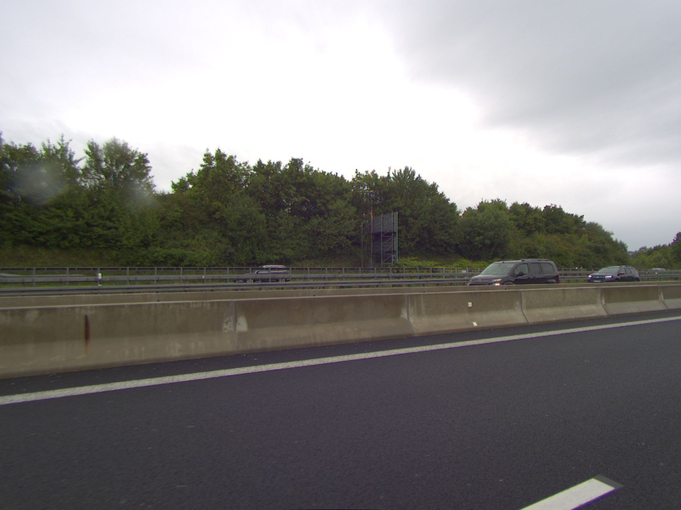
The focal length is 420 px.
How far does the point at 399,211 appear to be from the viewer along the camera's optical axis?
57291 mm

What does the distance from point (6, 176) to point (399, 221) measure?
43.4m

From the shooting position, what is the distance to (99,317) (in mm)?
5692

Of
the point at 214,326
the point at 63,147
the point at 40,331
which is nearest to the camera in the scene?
the point at 40,331

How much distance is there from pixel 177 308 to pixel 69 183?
130 feet

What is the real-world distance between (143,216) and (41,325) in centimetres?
3916

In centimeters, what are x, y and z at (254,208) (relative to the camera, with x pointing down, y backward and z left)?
(-478, -4448, 914)

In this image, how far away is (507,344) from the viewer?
7272mm

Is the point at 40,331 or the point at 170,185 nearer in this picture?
the point at 40,331

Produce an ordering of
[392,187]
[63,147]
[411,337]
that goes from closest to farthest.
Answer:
1. [411,337]
2. [63,147]
3. [392,187]

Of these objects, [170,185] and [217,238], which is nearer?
[217,238]

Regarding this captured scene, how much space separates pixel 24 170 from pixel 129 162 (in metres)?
8.90

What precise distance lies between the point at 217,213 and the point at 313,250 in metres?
11.8

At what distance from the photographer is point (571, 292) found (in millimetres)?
11389

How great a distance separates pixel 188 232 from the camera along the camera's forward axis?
4310 cm

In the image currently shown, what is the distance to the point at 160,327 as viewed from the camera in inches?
238

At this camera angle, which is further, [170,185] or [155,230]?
[170,185]

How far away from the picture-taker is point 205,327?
21.0 feet

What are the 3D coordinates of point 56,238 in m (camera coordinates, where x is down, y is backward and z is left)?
(-1.43, -36.88, 25.04)

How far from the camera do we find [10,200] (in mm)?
38569

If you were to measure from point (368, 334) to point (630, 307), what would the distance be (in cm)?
950

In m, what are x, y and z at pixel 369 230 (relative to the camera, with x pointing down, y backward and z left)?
(-2.88, -52.00, -3.58)

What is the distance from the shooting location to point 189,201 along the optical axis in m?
45.1
